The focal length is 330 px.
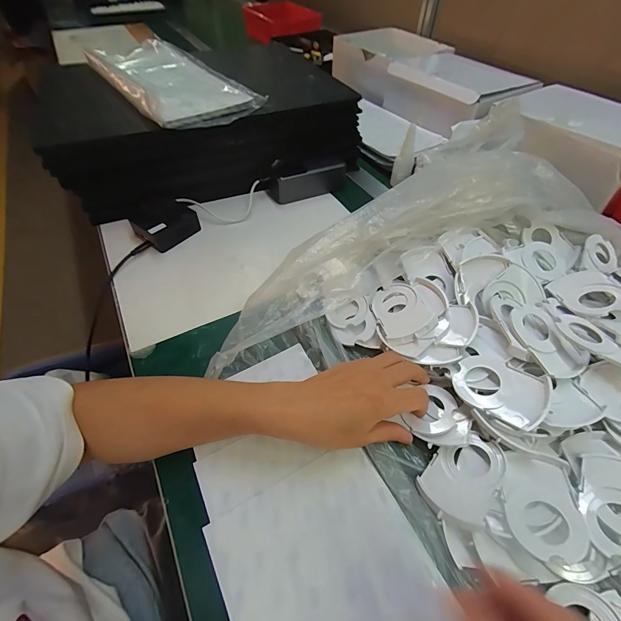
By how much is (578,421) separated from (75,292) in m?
0.733

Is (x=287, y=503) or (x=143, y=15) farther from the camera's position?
(x=143, y=15)

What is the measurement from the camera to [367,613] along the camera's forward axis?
0.243 m

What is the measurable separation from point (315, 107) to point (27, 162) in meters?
0.411

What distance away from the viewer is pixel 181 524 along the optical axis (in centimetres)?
28.0

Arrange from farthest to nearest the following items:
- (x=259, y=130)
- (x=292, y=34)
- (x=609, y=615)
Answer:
1. (x=292, y=34)
2. (x=259, y=130)
3. (x=609, y=615)

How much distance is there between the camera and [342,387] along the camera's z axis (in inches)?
11.22

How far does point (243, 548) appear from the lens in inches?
10.48

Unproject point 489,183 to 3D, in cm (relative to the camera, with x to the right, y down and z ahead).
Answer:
(22.0, -15.6, 40.7)

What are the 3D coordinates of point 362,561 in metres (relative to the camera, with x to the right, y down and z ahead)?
(0.041, 0.199, 0.262)

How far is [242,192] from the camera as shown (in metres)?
0.597

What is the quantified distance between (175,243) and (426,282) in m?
0.364

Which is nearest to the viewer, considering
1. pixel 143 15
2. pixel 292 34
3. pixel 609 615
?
pixel 609 615

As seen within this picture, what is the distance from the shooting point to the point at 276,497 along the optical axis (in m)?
0.291

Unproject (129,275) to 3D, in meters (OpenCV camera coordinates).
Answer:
(-0.251, -0.048, 0.459)

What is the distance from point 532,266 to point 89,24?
66.62 inches

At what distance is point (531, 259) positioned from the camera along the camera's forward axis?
40.5 cm

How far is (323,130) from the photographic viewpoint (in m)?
0.574

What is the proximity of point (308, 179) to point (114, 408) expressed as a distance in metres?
0.448

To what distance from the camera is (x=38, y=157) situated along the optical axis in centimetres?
41.9

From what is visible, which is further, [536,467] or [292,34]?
[292,34]

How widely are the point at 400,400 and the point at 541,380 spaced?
0.453 ft
